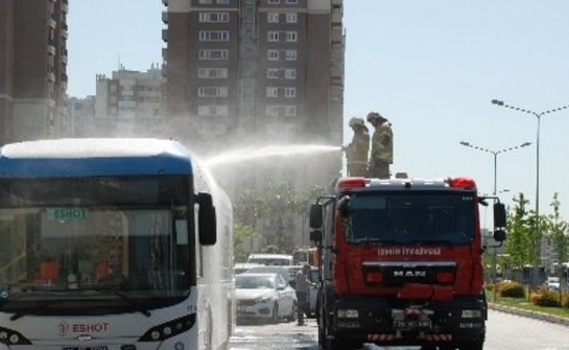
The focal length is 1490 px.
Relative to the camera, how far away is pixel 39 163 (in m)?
17.9

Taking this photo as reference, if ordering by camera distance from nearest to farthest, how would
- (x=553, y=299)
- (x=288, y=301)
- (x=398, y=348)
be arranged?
(x=398, y=348) < (x=288, y=301) < (x=553, y=299)

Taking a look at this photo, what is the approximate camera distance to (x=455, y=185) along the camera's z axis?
22.8 metres

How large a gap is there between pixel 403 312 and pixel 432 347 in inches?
179

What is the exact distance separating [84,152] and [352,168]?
1088 cm

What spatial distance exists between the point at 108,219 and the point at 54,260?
80 centimetres

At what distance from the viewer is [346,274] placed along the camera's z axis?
22551 mm

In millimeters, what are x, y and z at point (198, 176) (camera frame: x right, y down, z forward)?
(-1081, 13, 18867)

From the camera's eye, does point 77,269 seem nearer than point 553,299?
Yes

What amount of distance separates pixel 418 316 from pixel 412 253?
941 millimetres

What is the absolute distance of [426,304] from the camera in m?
22.4

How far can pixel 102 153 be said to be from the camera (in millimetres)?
18108

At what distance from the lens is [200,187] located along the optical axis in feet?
62.1

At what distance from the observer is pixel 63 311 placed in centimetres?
1743

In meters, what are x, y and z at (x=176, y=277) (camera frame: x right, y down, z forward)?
(-1.27, 1.21, 17.67)

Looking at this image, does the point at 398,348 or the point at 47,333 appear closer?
the point at 47,333

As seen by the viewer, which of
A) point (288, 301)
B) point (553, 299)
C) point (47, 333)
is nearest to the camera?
point (47, 333)

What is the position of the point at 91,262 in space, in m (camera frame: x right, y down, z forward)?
(-2.26, 1.03, 17.46)

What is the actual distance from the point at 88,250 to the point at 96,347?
1.14 m

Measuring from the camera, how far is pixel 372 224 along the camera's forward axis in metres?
22.6

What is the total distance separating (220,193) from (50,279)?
288 inches

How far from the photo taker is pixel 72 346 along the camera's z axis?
17435 mm
